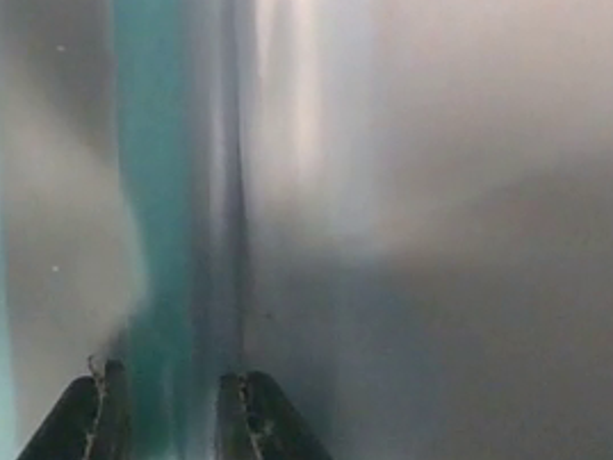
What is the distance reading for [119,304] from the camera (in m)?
0.10

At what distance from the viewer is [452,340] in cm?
8.5

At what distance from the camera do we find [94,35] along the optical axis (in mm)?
89

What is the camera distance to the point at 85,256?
3.82 inches

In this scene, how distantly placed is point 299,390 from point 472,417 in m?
0.02

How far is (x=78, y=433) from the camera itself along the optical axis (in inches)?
3.05

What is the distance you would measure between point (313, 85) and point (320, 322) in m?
0.02

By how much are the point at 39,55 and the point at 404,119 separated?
40 millimetres

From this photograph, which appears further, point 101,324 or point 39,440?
point 101,324

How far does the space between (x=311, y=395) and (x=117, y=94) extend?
0.120 feet

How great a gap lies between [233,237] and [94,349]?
23 millimetres

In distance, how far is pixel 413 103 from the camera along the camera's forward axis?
7.9 centimetres

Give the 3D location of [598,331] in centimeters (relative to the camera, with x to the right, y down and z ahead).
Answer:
(2.3, 0.8, 7.7)

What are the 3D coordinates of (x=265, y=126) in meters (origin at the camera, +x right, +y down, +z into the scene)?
(-0.004, -0.010, 0.087)

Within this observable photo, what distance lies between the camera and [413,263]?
3.32 inches

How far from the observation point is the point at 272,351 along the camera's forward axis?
0.10 metres

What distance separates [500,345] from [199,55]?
38 mm

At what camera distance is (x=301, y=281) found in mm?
92

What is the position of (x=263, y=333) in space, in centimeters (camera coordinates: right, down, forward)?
(-0.5, 1.1, 9.6)
